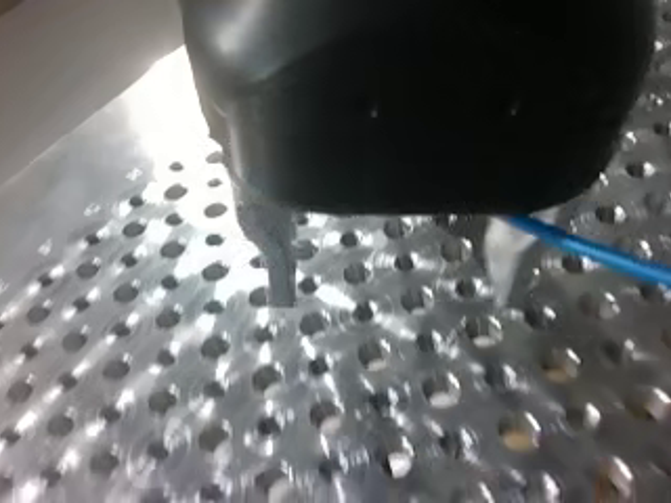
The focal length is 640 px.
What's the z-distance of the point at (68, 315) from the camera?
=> 7.7in
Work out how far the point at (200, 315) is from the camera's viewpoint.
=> 7.3in
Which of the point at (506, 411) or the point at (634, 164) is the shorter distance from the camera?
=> The point at (506, 411)
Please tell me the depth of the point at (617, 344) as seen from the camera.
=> 5.9in
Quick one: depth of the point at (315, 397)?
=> 6.2in
